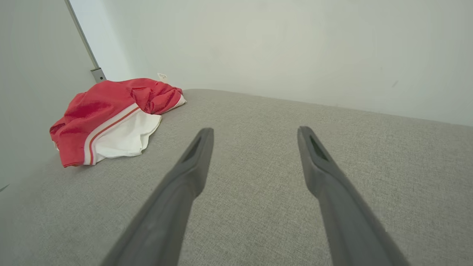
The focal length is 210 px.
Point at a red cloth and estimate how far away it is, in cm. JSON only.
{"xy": [99, 105], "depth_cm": 36.6}
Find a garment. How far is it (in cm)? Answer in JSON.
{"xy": [106, 125], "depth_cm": 37.0}
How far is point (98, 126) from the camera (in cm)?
36.3
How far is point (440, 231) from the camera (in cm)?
16.9
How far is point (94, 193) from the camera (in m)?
0.285
